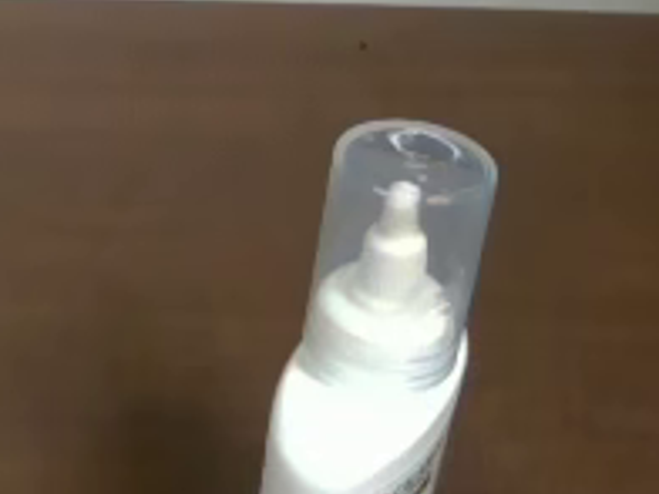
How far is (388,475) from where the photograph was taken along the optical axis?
21.5 centimetres

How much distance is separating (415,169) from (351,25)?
407 mm

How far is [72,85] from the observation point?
1.685 ft

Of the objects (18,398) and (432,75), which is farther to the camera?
(432,75)

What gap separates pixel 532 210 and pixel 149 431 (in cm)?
20.1

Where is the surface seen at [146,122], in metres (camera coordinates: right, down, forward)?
(-0.084, -0.057, 0.493)

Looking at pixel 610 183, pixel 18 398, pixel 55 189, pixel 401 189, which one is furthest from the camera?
pixel 610 183

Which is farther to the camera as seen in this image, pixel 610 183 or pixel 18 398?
pixel 610 183

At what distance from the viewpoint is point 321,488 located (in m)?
0.211

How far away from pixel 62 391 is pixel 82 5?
1.014 ft

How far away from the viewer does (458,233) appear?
0.682ft

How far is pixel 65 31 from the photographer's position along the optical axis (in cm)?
56.2

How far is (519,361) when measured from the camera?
38.7cm

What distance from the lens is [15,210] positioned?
0.425m

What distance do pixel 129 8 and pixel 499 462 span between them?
353mm

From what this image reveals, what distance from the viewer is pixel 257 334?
1.258 feet

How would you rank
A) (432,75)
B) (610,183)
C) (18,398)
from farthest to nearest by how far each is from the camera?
1. (432,75)
2. (610,183)
3. (18,398)

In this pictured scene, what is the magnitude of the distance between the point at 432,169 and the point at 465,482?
156 mm

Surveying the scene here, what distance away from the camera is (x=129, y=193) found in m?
0.445

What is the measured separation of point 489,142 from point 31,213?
0.691 feet

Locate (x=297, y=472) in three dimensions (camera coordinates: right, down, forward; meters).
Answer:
(-0.007, 0.042, 0.212)

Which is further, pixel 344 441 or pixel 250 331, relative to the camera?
pixel 250 331

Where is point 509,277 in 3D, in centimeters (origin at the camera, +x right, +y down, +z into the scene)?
(6.5, 1.0, 42.7)
